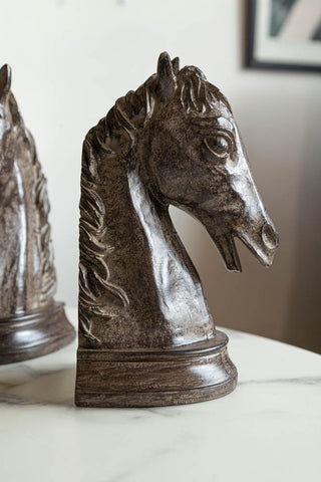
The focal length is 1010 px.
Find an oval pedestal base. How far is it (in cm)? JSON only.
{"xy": [155, 376], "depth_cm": 69.2}
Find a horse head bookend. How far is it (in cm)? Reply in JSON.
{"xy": [147, 249], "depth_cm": 70.6}
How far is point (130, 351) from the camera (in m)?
0.694
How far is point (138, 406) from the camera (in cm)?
69.3
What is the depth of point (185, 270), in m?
0.722
